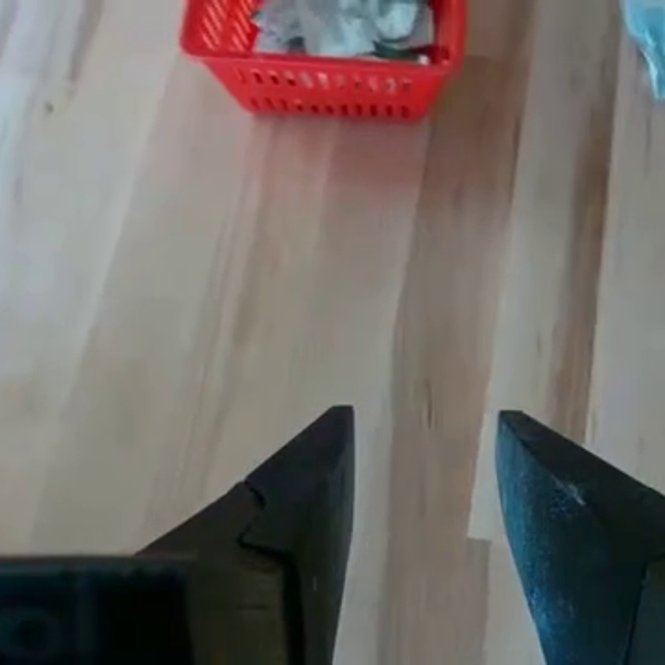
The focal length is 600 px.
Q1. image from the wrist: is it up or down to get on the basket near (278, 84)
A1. Up

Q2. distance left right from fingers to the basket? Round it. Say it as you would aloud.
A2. Five centimetres to the left

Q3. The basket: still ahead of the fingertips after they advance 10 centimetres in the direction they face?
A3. Yep

